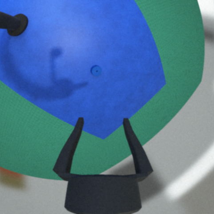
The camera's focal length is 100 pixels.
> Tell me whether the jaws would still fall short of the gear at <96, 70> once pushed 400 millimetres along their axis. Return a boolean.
False
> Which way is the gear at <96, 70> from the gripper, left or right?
left
